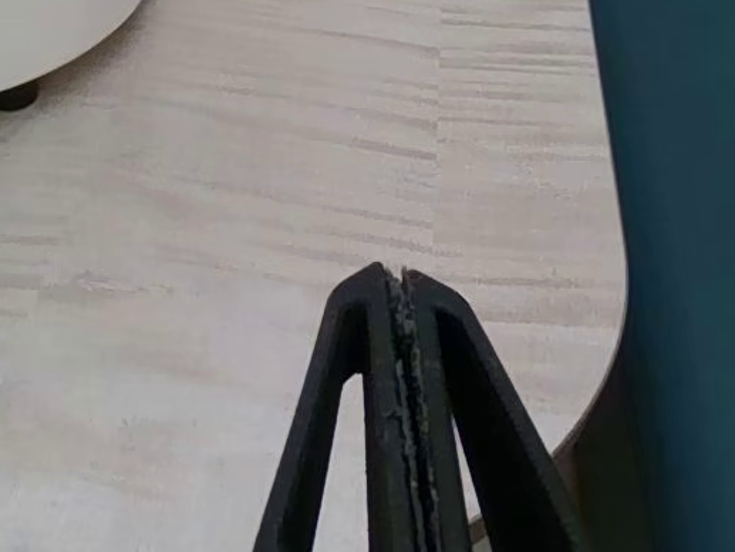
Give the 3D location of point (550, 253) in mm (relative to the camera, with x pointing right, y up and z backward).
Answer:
(63, 7, -326)

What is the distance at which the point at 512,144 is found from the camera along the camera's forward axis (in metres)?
0.362

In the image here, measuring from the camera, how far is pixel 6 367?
0.281m

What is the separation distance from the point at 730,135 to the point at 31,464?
2.464 ft

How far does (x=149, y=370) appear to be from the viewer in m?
0.283

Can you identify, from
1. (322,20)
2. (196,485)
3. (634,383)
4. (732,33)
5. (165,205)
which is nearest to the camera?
(196,485)

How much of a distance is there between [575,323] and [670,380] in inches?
15.59

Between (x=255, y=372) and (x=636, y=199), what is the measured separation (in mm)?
575

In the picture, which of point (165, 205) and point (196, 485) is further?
point (165, 205)

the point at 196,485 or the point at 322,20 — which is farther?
the point at 322,20

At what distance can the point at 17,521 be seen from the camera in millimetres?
247

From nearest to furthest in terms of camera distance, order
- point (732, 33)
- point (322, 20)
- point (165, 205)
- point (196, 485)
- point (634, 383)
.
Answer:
point (196, 485) < point (165, 205) < point (322, 20) < point (634, 383) < point (732, 33)

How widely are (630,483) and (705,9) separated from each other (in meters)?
0.570

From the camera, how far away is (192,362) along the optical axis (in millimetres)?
287

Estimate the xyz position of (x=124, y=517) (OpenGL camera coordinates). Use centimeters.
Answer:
(-6.9, -6.8, -25.0)

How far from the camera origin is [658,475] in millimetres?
627

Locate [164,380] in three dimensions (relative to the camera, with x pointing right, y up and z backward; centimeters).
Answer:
(-6.4, -3.3, -28.1)

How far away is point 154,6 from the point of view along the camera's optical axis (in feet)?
1.378

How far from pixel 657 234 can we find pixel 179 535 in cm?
59.8

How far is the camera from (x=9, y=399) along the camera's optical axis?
0.273 metres

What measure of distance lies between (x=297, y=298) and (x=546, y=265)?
0.087m

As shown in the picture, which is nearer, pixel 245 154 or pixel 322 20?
pixel 245 154

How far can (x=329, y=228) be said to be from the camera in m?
0.329
